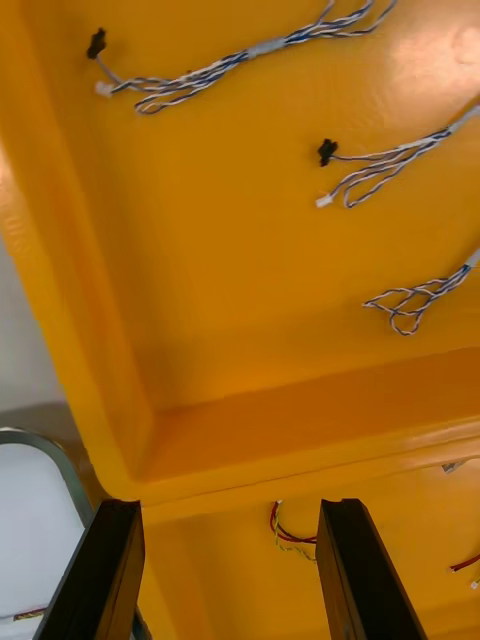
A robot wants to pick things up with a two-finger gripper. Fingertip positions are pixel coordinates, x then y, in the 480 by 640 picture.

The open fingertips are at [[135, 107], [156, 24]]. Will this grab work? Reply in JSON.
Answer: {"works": false, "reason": "misses"}

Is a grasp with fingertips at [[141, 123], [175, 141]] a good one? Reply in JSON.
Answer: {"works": false, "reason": "misses"}

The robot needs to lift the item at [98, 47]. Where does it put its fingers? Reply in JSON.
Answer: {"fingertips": [[75, 33], [126, 64]]}

